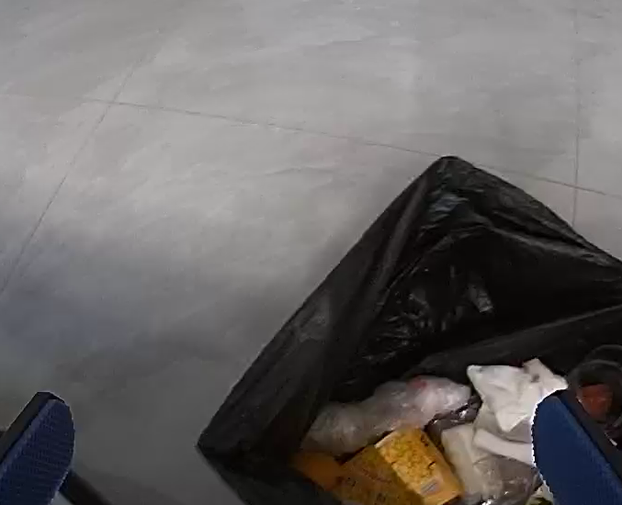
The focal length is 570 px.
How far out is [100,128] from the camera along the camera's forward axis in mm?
851

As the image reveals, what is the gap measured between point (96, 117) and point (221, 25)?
27.6cm

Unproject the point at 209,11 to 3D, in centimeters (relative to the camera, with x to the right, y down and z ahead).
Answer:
(-18.6, -44.4, 96.7)

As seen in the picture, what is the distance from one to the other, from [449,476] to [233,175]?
48.9cm

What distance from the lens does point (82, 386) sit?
2.112 feet

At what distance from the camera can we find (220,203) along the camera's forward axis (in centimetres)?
75.0

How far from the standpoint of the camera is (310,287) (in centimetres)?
66.7

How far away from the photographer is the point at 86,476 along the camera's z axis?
0.576m

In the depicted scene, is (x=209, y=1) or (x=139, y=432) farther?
(x=209, y=1)

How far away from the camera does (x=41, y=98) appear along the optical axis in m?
0.908

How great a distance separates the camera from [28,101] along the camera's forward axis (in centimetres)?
91.0

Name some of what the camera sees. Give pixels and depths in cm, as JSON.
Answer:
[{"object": "yellow carton", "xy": [400, 467], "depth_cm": 45.3}, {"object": "black bag", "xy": [449, 256], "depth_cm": 42.3}]

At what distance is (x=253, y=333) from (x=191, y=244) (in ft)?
0.514

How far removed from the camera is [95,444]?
59.8 centimetres

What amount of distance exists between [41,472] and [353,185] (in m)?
0.668

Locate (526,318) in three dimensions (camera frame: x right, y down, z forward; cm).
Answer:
(18.6, 5.6, 46.3)

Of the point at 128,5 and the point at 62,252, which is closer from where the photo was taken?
the point at 62,252

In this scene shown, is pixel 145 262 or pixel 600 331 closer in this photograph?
pixel 600 331
